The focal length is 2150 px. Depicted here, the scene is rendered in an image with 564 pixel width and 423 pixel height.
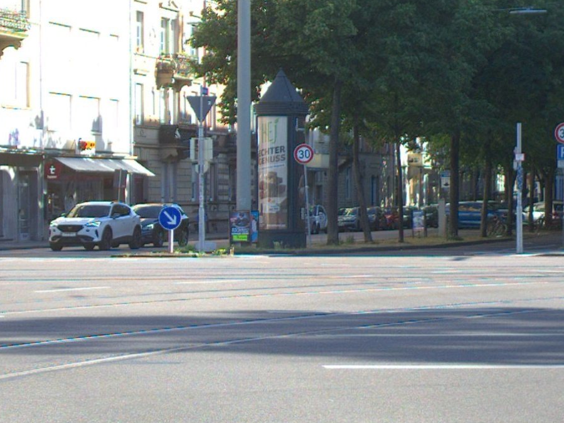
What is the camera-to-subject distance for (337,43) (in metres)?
67.6

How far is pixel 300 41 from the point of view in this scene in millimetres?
68481

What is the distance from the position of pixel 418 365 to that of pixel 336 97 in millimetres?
57773

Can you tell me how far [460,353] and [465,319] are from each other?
4.00m

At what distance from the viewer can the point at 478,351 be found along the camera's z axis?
61.4 feet

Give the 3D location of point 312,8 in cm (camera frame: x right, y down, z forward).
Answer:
(97, -637, 6795)

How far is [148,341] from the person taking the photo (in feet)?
63.8

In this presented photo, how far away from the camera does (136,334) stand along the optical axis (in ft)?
67.0

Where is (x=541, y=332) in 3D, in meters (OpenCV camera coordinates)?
(2.50, 1.16, 20.79)

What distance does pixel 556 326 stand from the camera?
21.7 metres

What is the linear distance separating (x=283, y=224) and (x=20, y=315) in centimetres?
4201

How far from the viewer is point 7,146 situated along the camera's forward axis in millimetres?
79504

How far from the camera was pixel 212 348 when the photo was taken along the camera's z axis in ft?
61.4

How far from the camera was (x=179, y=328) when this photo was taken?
838 inches

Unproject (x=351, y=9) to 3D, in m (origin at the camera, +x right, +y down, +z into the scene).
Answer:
(2.12, -6.16, 66.11)
